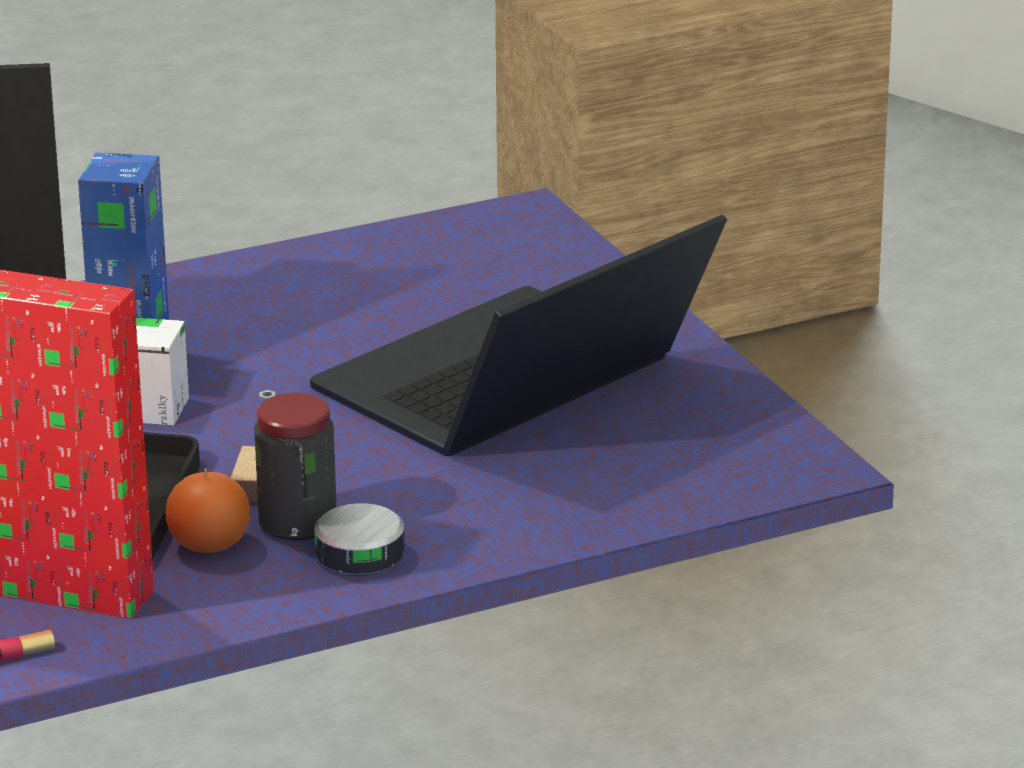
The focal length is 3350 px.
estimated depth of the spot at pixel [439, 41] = 6.16 m.
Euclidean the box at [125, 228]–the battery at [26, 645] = 0.57 m.
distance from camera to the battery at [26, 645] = 3.02 m.
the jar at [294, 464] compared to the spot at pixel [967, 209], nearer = The jar at [294, 464].
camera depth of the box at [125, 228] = 3.43 m.
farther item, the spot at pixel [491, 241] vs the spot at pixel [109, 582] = The spot at pixel [491, 241].
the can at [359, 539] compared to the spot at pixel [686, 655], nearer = The can at [359, 539].
